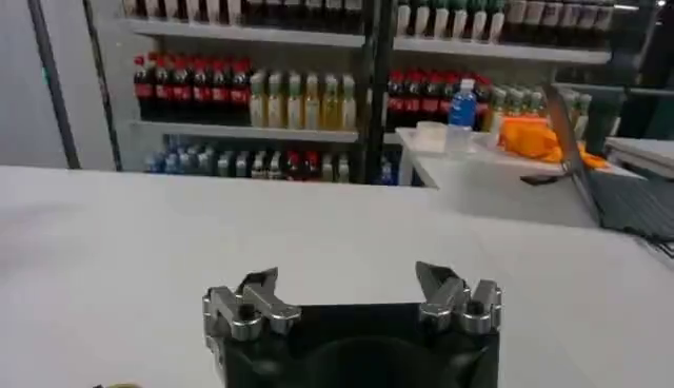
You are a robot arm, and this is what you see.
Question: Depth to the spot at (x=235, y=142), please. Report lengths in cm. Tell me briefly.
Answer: Seen from the camera, the spot at (x=235, y=142) lies at a depth of 161.6 centimetres.

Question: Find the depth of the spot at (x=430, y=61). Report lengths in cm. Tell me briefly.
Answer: In this image, the depth of the spot at (x=430, y=61) is roughly 155.5 centimetres.

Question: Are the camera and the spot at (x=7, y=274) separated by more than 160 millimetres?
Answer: Yes.

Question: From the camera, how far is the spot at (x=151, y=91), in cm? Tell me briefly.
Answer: In camera coordinates, the spot at (x=151, y=91) has a depth of 132.7 centimetres.

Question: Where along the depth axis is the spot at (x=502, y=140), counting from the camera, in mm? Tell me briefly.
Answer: Along the camera's viewing axis, the spot at (x=502, y=140) is 1064 millimetres out.

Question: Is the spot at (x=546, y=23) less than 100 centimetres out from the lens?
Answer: No.

